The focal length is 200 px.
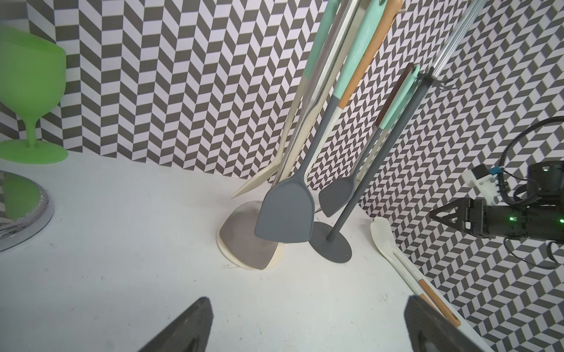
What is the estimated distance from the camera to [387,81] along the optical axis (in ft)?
2.199

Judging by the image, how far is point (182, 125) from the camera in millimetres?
452

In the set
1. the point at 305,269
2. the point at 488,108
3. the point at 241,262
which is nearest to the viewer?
the point at 241,262

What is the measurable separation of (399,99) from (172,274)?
0.478 m

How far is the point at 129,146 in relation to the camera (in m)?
0.427

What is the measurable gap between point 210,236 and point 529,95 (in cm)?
88.9

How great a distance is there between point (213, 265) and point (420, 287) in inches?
21.75

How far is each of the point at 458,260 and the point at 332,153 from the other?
20.33 inches

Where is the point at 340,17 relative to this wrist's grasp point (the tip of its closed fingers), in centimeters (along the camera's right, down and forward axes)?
(4.4, -22.0, 11.3)

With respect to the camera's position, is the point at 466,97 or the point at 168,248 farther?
the point at 466,97

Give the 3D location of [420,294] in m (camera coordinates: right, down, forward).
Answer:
(0.316, 0.258, 0.513)

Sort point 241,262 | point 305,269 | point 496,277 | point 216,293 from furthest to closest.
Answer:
point 496,277 → point 305,269 → point 241,262 → point 216,293

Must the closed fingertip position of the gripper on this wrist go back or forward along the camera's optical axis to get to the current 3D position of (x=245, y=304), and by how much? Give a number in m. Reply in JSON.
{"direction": "forward", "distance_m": 0.208}

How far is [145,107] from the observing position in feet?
1.327

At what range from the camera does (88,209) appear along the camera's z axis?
30.8 cm

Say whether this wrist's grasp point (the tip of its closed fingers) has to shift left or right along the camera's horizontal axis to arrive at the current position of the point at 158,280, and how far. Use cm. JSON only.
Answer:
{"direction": "left", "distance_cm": 19.5}

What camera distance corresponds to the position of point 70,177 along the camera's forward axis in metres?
0.338

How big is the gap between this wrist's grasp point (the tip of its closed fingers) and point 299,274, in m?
0.327

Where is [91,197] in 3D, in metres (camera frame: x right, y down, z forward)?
(-0.343, 0.014, 0.325)

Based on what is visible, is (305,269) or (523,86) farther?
(523,86)

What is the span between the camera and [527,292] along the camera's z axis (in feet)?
1.661

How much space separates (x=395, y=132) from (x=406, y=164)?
43.5 cm

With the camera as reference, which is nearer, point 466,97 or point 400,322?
point 400,322

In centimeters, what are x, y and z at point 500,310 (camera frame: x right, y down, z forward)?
(55.6, 31.6, 53.9)

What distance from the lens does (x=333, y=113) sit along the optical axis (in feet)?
0.881

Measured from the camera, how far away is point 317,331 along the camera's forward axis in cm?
32.4

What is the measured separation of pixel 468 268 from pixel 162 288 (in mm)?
791
